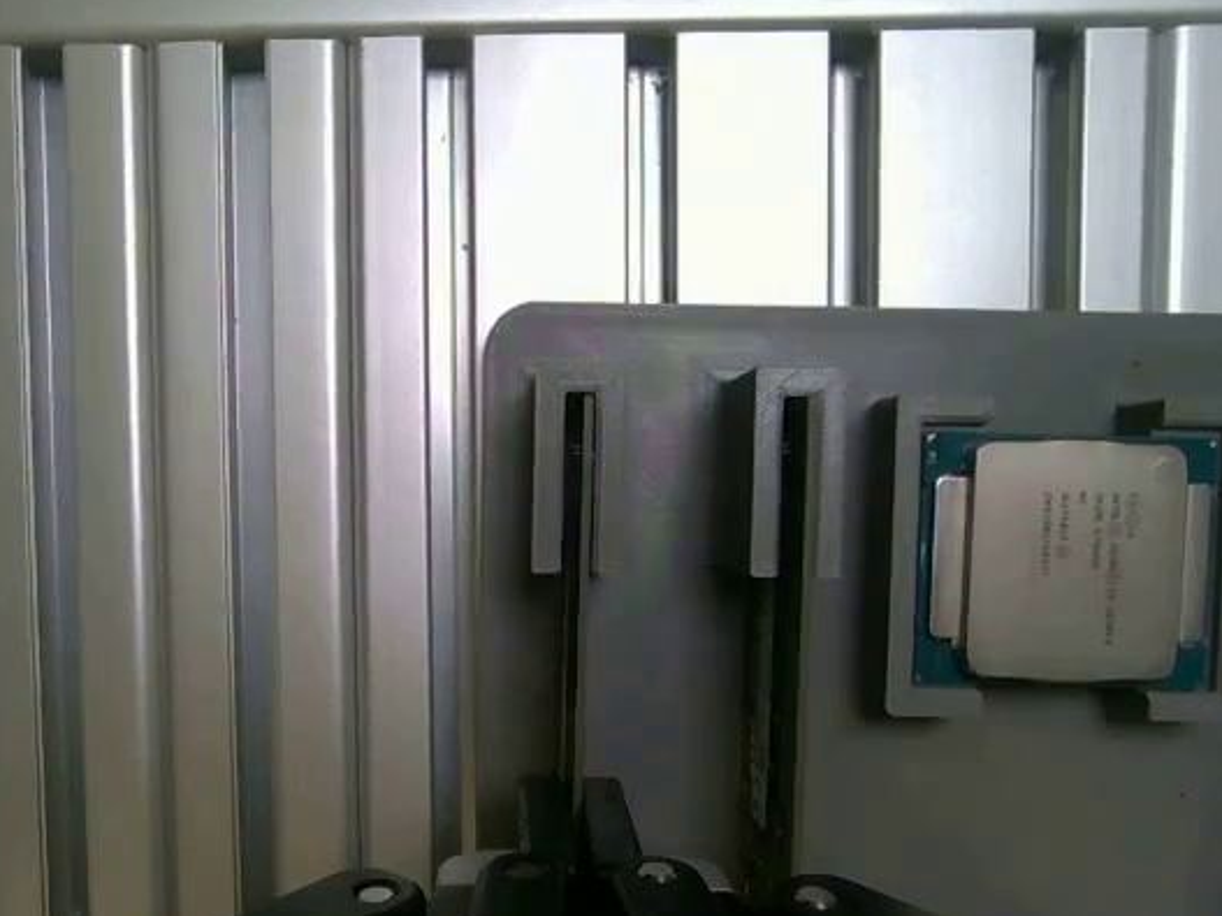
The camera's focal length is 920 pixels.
To get to the processor chip @ (1079, 518), what vertical direction in the photo does the grey holder plate @ (1058, 819) need to move in?

up

Please say which way the processor chip @ (1079, 518) must be moved horizontally for it to be centred in this photo.

left

In terms of width, is the processor chip @ (1079, 518) larger than 2 inches?

nope

